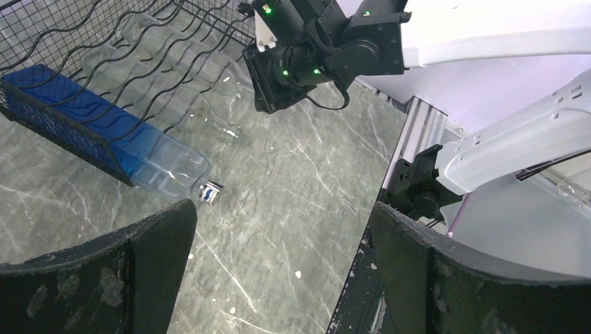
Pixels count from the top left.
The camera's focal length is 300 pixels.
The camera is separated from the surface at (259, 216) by 47.7cm.
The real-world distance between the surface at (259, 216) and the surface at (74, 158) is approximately 28.5cm.
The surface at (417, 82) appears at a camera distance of 67.6cm.
